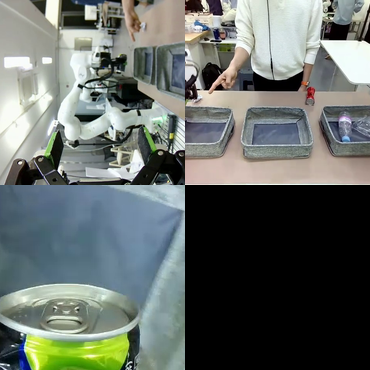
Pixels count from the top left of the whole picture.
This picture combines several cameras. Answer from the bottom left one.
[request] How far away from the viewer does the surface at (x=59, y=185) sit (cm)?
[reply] 26.7 centimeters
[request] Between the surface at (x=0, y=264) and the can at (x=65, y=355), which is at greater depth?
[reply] The surface at (x=0, y=264)
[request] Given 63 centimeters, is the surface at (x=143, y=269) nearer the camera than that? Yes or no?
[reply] Yes
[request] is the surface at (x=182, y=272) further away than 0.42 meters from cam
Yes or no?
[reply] No
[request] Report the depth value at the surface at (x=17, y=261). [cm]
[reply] 29.2 centimeters
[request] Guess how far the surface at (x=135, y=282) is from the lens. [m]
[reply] 0.322 meters
